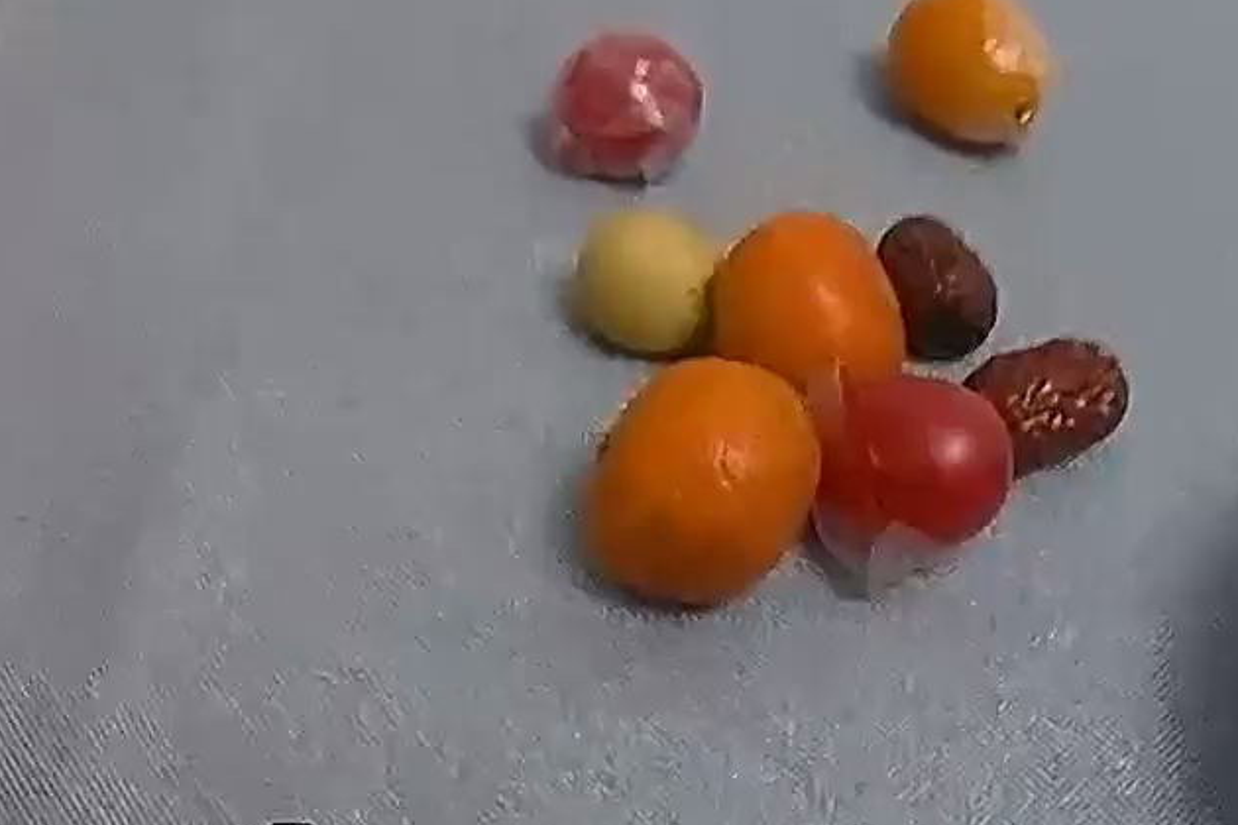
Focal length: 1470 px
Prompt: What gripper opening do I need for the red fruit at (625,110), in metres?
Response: 0.031 m

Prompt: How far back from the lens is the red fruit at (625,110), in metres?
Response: 0.292 m

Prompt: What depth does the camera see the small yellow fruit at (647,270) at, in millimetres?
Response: 257 mm

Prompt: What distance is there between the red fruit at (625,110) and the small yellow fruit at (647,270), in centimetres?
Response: 5.3 cm

